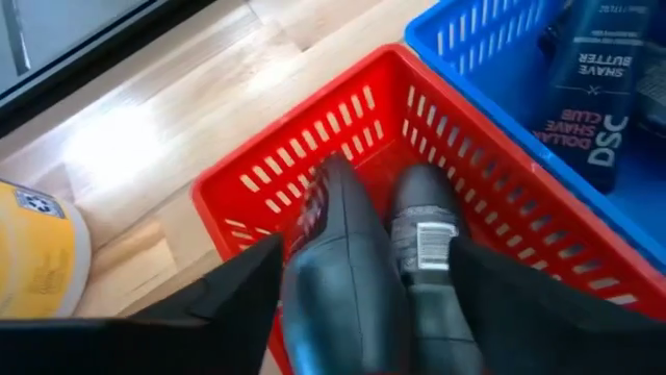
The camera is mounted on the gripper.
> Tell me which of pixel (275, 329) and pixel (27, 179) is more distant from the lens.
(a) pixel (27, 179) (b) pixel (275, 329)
a
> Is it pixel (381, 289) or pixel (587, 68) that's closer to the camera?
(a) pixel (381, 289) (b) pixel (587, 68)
a
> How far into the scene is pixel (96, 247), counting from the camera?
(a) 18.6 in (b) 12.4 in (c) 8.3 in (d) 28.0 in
c
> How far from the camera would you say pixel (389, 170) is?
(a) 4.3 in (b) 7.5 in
b
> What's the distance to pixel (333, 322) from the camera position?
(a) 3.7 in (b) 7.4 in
a
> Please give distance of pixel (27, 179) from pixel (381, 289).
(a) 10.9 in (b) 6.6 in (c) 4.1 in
a
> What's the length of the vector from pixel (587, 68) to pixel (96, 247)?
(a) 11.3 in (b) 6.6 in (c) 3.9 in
a
